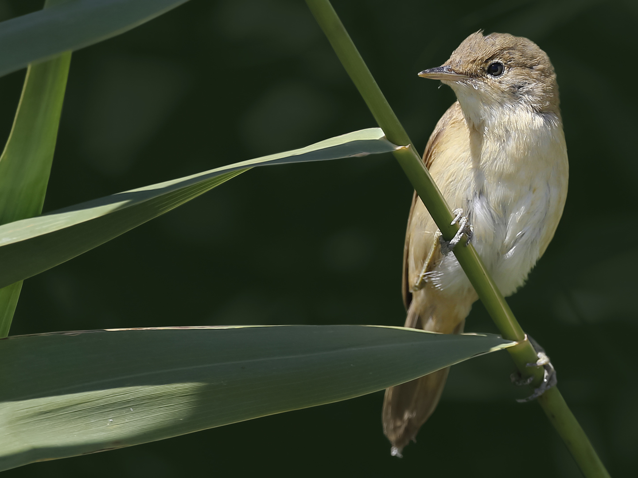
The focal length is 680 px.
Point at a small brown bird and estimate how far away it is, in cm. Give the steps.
Location: (485, 191)
Edges: (400, 453), (526, 38)
Size in the image = sqrt((526 - 400)^2 + (453 - 38)^2) = 434 px
Physical size ≈ 11.5 cm
Depth = focal length * physical size / size in the image = 680 * 11.5 / 434 = 18.0 cm
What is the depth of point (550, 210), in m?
0.18
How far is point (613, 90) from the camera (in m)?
0.24
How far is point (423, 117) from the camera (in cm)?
24.2
